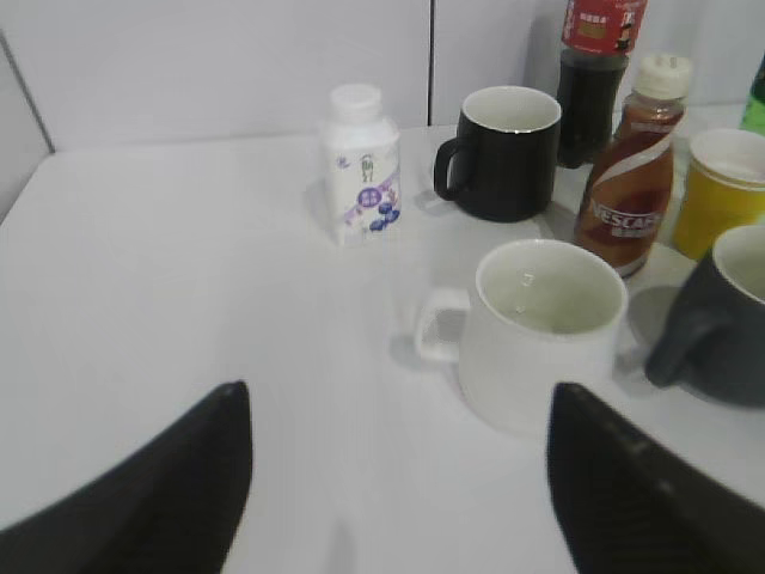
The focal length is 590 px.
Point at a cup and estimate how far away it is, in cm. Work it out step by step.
Position in the image: (503, 150)
Endpoints: (488, 219), (505, 86)
Span in pixels = √((505 - 488)² + (219 - 86)²) = 134 px
Actual span ≈ 11.6 cm
Depth = focal length · actual span / span in pixels = 590 · 11.6 / 134 = 51.1 cm
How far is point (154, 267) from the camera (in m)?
0.470
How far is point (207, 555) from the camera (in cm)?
9.8
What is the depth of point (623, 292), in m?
0.318
